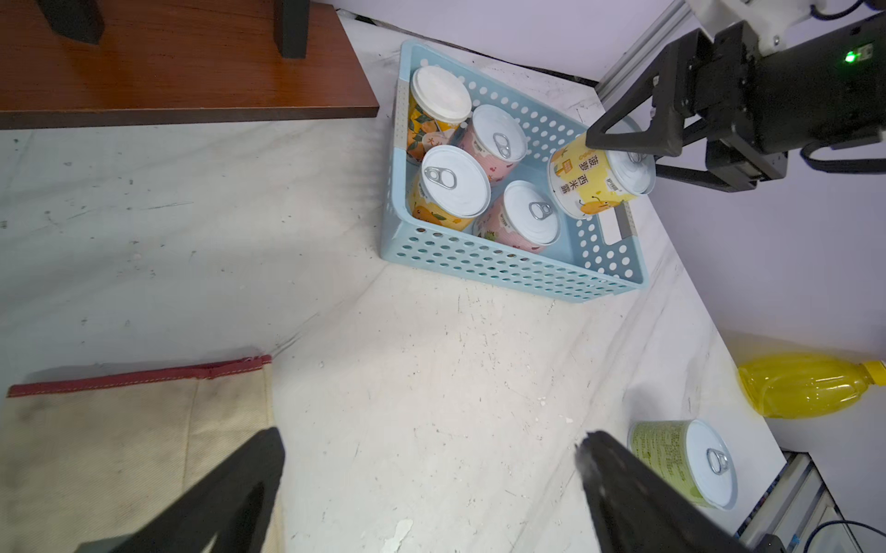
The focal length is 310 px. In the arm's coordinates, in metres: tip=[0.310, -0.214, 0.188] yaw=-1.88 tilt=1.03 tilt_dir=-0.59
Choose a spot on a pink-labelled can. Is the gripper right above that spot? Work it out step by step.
Pink-labelled can: at (521, 221)
Going straight down, the gripper lands at: (339, 451)
Gap right in the image ≈ 0.140 m
Gap up in the image ≈ 0.193 m
Image right, in the arm's axes = (cos(yaw), sin(yaw)) = (cos(-1.88), sin(-1.88)) = (-0.304, -0.953)
Image up, in the arm's axes = (-sin(yaw), cos(yaw)) = (0.953, -0.304)
Move = gap right × image right + gap up × image up = 0.140 × (-0.304, -0.953) + 0.193 × (0.953, -0.304) = (0.141, -0.192) m
Target = tip + move = (0.310, -0.214) + (0.141, -0.192) = (0.451, -0.406) m
Length of the move = √(0.141² + (-0.192)²) = 0.238 m
Lined up (within 0.02 m)? 0.238 ≥ 0.02, so no
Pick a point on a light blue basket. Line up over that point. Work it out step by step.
Light blue basket: at (558, 279)
Going straight down, the gripper lands at: (339, 451)
Gap right in the image ≈ 0.192 m
Gap up in the image ≈ 0.149 m
Image right, in the arm's axes = (cos(yaw), sin(yaw)) = (cos(-1.88), sin(-1.88)) = (-0.304, -0.953)
Image up, in the arm's axes = (-sin(yaw), cos(yaw)) = (0.953, -0.304)
Move = gap right × image right + gap up × image up = 0.192 × (-0.304, -0.953) + 0.149 × (0.953, -0.304) = (0.084, -0.228) m
Target = tip + move = (0.310, -0.214) + (0.084, -0.228) = (0.394, -0.442) m
Length of the move = √(0.084² + (-0.228)²) = 0.243 m
Lined up already (within 0.02 m)? 0.243 ≥ 0.02, so no
